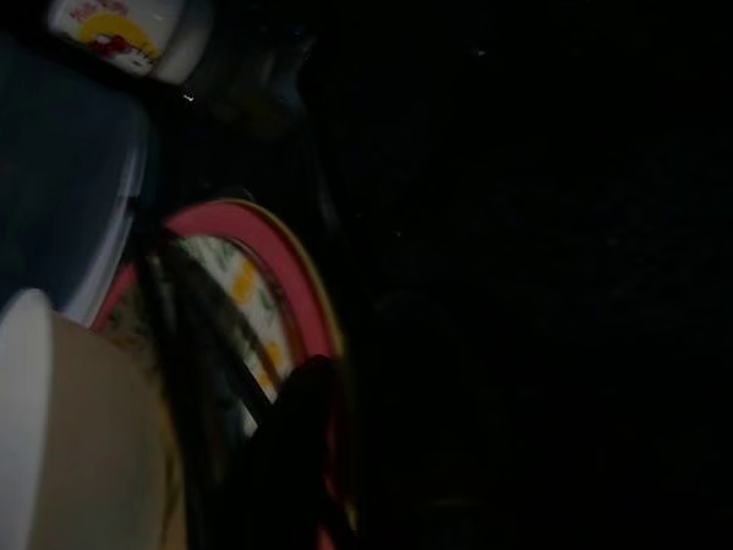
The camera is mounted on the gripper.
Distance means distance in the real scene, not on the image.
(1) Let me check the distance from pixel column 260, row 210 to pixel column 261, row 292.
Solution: About 2.6 centimetres, straight-line.
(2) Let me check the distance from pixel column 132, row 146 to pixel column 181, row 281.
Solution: About 20.2 centimetres, straight-line.
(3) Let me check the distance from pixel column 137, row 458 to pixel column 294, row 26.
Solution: About 20.8 centimetres, straight-line.
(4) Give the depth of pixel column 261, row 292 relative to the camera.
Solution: Roughly 13.9 centimetres from the viewpoint.
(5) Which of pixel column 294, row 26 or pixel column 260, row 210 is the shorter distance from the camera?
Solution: Closer: pixel column 260, row 210
